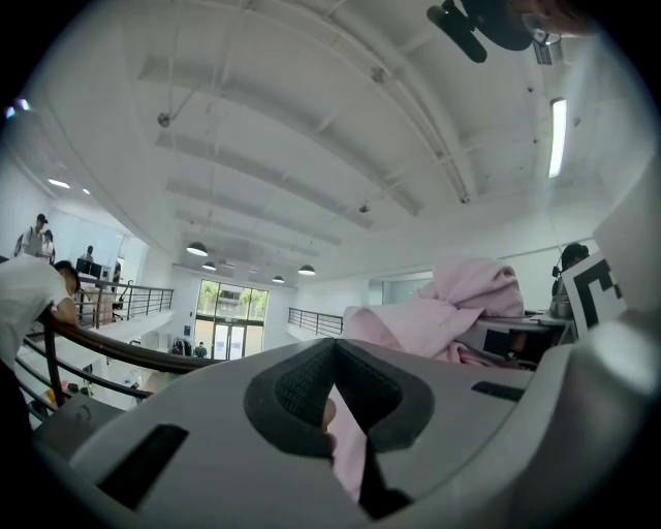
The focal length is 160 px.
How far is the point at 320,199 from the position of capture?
9.930 ft

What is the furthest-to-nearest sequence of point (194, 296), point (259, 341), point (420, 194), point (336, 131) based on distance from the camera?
1. point (259, 341)
2. point (194, 296)
3. point (420, 194)
4. point (336, 131)

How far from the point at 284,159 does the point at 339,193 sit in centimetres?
119.6

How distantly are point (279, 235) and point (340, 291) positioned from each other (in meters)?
2.435

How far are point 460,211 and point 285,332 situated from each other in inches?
256.07

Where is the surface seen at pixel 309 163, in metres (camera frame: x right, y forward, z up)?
(-0.324, 2.207, 1.578)

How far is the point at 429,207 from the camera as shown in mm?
2813

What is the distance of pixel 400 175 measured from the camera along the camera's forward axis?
216.3 cm

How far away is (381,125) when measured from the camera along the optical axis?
57.44 inches

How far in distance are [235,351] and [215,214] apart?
4.711 metres

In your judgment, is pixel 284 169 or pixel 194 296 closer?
pixel 284 169

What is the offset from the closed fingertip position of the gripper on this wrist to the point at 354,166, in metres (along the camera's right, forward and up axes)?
(0.353, 1.919, 1.452)

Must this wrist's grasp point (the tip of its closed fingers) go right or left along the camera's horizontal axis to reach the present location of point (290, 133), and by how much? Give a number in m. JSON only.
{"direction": "left", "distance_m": 0.521}

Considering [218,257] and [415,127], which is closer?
[415,127]

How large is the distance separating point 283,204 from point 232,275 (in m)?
3.452

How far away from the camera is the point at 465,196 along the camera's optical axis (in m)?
2.082

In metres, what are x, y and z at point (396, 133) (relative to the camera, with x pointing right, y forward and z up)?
(0.829, 1.526, 1.623)

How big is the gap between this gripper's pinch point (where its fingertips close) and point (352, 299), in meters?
4.287

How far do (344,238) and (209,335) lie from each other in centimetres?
573.2

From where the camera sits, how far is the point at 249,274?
17.211 feet

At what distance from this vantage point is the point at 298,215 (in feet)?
11.928

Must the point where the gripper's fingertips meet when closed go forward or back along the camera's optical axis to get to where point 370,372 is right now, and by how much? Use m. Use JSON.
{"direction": "back", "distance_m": 0.040}

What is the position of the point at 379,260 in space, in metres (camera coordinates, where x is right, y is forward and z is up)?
(1.208, 3.676, 0.057)

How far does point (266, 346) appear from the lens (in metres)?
5.170

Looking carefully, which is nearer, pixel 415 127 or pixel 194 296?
pixel 415 127

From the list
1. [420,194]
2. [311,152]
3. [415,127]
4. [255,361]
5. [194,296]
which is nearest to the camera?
[255,361]

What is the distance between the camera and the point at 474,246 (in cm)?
211.1
